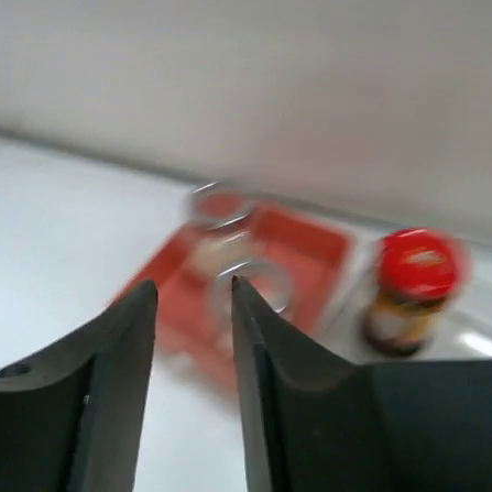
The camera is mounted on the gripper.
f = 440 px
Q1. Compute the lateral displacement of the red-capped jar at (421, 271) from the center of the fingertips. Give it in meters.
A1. right: 0.167

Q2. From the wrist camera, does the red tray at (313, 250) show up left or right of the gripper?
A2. right

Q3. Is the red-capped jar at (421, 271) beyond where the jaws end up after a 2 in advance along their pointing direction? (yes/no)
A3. Yes.

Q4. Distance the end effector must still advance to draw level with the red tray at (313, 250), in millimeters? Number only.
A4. 231

